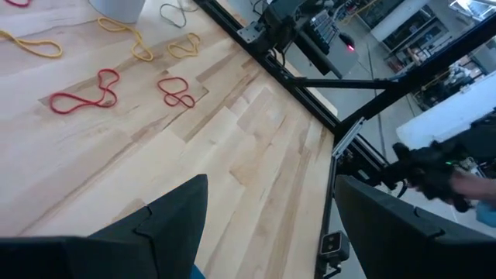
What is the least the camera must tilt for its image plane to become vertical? 39°
